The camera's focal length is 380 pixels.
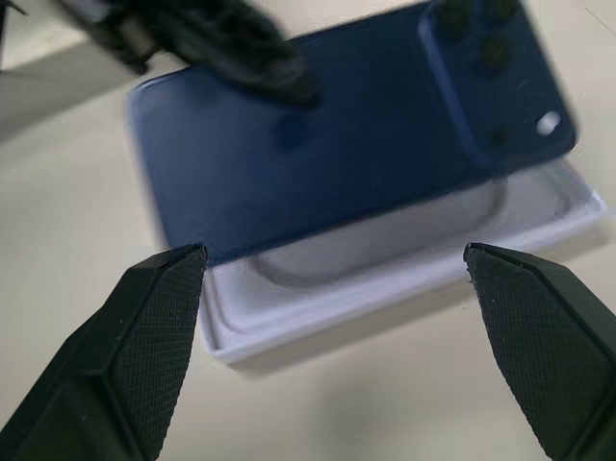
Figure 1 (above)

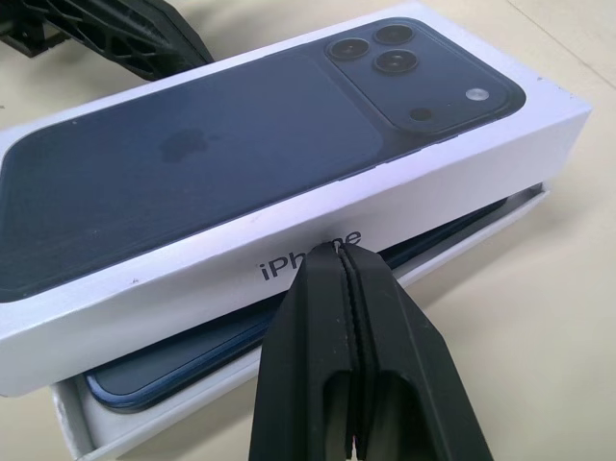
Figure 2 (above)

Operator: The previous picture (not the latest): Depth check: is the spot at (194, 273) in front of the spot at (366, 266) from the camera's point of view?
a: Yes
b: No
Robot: a
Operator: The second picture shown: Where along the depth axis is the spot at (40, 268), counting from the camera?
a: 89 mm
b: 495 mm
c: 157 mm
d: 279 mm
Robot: a
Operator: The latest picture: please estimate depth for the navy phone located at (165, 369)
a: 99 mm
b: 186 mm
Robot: a
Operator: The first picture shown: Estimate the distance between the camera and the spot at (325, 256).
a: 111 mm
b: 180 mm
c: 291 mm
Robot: b
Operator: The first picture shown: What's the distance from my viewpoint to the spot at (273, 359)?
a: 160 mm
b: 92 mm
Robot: a
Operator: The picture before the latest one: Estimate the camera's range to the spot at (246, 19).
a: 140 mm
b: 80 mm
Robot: a
